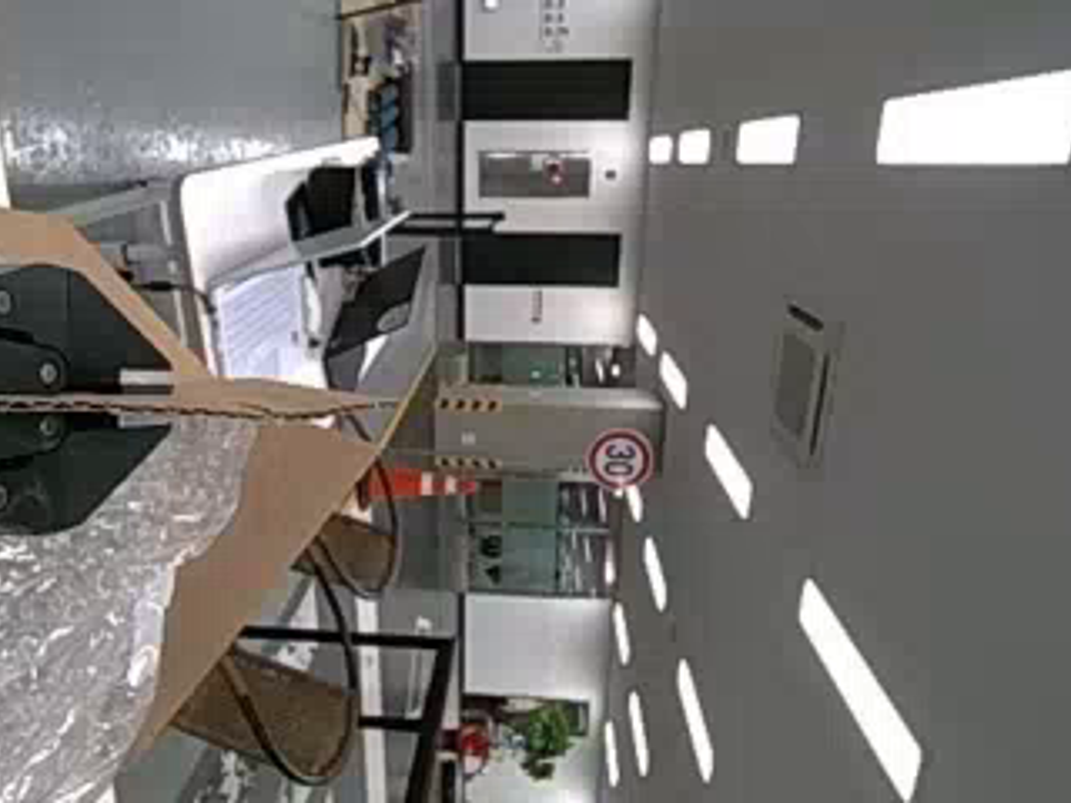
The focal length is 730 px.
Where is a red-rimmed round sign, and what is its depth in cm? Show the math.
Location: (620, 453)
Edges: (590, 458), (650, 458)
Apparent size = 650 - 590 = 60 px
Real size: about 43.4 cm
Depth = focal length * real size / apparent size = 730 * 43.4 / 60 = 528.0 cm
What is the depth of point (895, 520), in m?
3.05
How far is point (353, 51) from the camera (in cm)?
431.4
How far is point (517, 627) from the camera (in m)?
12.21
